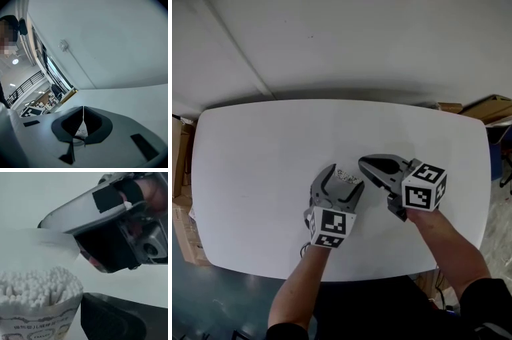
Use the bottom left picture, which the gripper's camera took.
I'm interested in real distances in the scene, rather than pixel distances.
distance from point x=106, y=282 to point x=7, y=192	37.8 cm
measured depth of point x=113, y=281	30.4 cm
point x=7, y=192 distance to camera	28.2 cm
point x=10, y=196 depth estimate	29.5 cm
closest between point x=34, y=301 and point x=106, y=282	point x=34, y=301
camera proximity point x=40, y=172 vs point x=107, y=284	point x=107, y=284
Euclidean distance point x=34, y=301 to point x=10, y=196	36.2 cm
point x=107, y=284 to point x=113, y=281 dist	2.2 cm
